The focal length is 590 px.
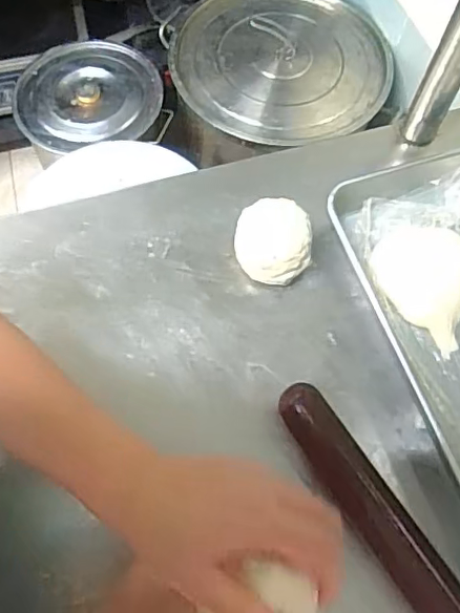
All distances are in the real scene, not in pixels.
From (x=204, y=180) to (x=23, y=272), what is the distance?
0.672 feet

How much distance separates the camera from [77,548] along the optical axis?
1.648 ft

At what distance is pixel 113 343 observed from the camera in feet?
1.832

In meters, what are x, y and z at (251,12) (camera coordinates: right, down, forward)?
(0.050, -0.682, 1.255)

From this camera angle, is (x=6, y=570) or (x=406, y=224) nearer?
(x=6, y=570)

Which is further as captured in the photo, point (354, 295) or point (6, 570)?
point (354, 295)

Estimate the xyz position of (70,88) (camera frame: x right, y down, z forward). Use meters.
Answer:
(-0.354, -0.484, 1.229)

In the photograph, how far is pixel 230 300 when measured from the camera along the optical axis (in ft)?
1.892

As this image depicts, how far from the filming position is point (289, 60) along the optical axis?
117.1 centimetres

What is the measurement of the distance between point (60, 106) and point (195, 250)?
81.2 centimetres

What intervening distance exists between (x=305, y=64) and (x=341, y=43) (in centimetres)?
13.5

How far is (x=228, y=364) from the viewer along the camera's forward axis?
55.6cm

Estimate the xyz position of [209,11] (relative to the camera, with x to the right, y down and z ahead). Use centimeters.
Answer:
(-4.8, -68.2, 125.0)

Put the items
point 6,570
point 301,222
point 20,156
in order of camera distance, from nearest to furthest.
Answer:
point 6,570 < point 301,222 < point 20,156

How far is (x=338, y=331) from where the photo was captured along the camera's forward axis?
1.850ft

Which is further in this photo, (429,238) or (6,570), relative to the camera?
(429,238)

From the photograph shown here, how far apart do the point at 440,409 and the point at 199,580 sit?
27.3cm

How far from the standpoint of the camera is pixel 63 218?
60.0cm

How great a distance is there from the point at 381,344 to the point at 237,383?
13.4 centimetres

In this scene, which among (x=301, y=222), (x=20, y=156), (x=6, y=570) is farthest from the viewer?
(x=20, y=156)

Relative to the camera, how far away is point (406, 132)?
645mm

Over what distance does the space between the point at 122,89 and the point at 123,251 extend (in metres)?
0.796

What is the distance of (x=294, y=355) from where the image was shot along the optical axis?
555 millimetres
